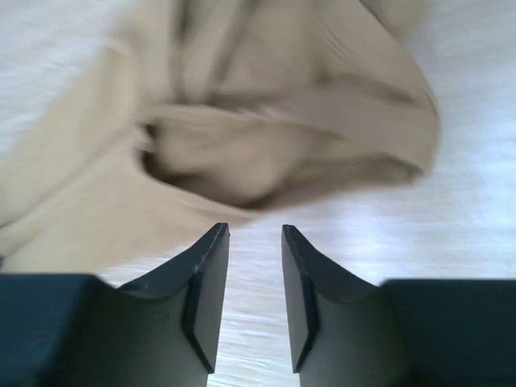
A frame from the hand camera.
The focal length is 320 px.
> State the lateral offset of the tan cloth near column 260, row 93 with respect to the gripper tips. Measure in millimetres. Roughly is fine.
3 millimetres right.
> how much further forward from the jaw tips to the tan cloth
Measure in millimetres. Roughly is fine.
~97 millimetres.
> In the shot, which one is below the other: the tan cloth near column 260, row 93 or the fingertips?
The fingertips.
